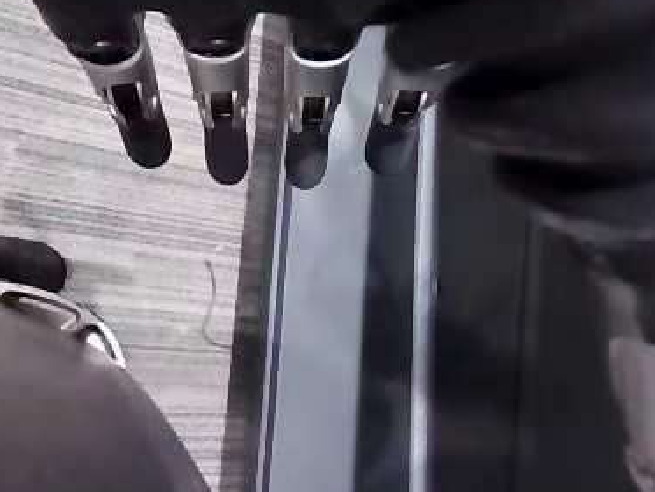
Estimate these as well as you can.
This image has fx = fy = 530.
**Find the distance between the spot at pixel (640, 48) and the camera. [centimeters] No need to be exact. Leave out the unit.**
6

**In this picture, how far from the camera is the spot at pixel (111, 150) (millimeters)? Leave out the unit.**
566

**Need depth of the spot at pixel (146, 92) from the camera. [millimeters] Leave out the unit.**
137

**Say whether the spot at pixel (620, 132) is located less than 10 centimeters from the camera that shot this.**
Yes.

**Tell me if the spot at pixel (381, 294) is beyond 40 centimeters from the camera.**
Yes.

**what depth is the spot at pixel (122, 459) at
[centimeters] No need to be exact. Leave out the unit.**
10

